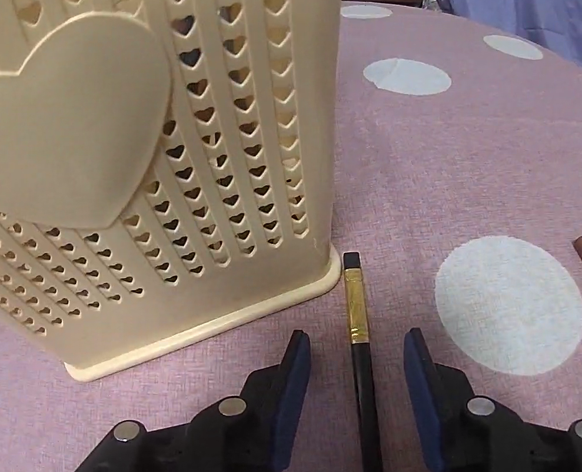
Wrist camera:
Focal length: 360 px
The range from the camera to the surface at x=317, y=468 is 10.2 centimeters.
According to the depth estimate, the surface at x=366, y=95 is 24.1 centimeters from the camera.
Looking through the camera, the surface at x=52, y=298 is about 9.6 centimeters away.
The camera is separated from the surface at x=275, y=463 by 6.7 centimeters.
